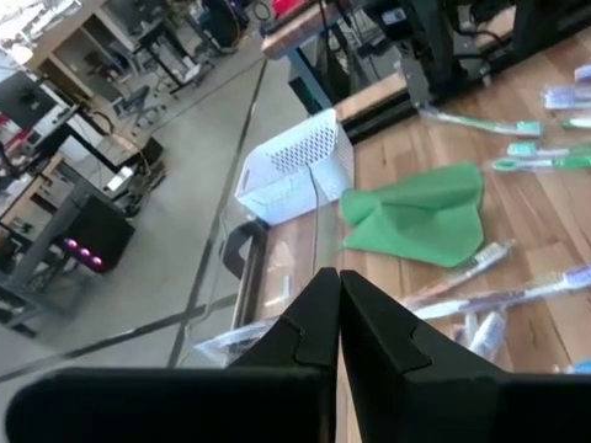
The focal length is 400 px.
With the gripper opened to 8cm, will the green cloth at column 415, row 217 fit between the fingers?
No.

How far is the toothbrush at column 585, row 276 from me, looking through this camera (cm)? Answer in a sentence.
Measured from the camera, the toothbrush at column 585, row 276 is 36.2cm away.

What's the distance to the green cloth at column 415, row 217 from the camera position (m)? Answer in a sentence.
Looking through the camera, the green cloth at column 415, row 217 is about 0.512m away.

